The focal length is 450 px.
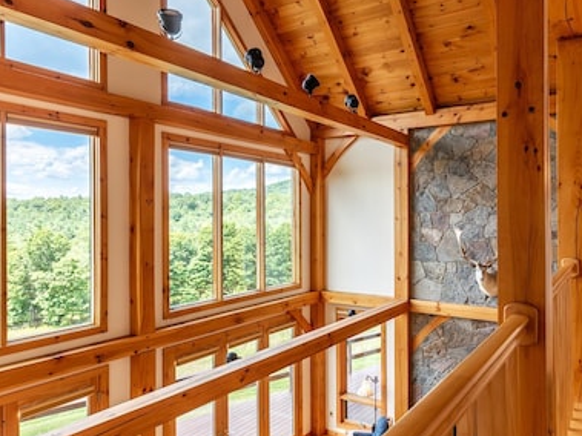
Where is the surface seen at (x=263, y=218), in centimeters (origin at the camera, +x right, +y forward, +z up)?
(-35, 662, -1)

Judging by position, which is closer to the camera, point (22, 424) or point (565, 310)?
point (565, 310)

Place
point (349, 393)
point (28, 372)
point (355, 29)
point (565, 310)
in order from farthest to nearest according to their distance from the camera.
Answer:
point (349, 393) → point (355, 29) → point (28, 372) → point (565, 310)

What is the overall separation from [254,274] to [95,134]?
271 centimetres

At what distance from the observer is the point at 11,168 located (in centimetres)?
430

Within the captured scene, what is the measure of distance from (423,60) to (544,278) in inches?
189

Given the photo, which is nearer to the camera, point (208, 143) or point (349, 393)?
point (208, 143)

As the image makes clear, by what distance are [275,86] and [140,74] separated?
71.3 inches

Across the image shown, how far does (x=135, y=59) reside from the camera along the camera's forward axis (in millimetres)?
2924

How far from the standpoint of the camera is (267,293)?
21.5 feet

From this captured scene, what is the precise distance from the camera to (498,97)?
1.35 m

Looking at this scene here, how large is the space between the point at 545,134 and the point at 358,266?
18.6 feet

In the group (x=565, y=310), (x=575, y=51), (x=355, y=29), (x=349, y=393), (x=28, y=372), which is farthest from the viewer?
(x=349, y=393)

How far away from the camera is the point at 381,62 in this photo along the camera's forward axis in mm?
5758

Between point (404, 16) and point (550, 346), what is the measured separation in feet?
14.7

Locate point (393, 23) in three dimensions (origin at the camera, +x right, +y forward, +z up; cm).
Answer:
(123, 522, 229)

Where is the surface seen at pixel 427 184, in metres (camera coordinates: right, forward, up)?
(1.96, 6.22, 0.47)

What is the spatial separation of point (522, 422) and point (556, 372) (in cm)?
53

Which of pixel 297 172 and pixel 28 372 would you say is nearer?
pixel 28 372

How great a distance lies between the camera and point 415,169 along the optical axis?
20.7 ft

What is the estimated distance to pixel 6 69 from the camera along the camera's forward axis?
3805 millimetres

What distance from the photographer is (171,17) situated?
10.4ft

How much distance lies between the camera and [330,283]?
7.15 meters
